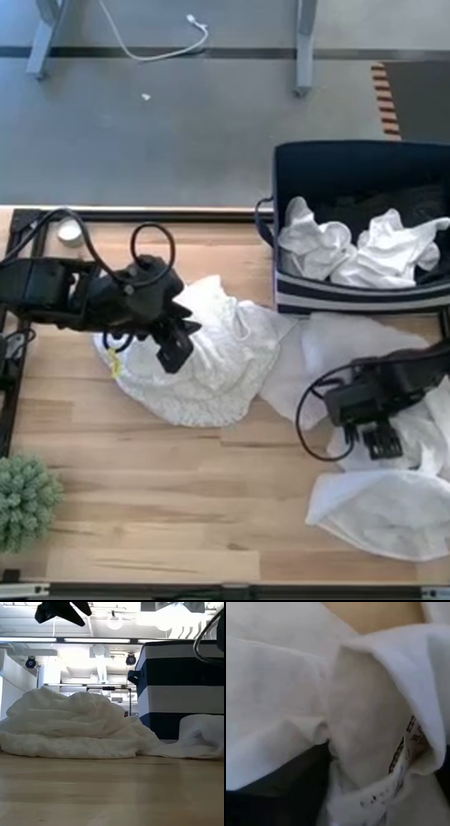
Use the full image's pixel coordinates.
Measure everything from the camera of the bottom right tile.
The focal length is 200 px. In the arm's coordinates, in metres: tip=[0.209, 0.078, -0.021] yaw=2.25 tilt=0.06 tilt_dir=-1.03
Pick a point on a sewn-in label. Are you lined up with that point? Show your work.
Sewn-in label: pixel (400, 754)
Going straight down, the gripper lands at: (381, 748)
Gap right in the image ≈ 0.007 m
Gap up in the image ≈ 0.011 m (measured parallel to the ground, though from here the point appears below the landing spot)
Image right, in the arm's axes = (cos(yaw), sin(yaw)) = (cos(2.25), sin(2.25)) = (-0.628, 0.778)
Image up, in the arm's axes = (-sin(yaw), cos(yaw)) = (-0.778, -0.628)
Move = gap right · image right + gap up · image up = 0.007 · (-0.628, 0.778) + 0.011 · (-0.778, -0.628) = (-0.013, -0.001) m
Goal = tip + move = (0.209, 0.078) + (-0.013, -0.001) = (0.196, 0.077) m
Distance to move = √((-0.013)² + (-0.001)²) = 0.013 m
Lined up (within 0.02 m)? 0.013 < 0.02, so yes
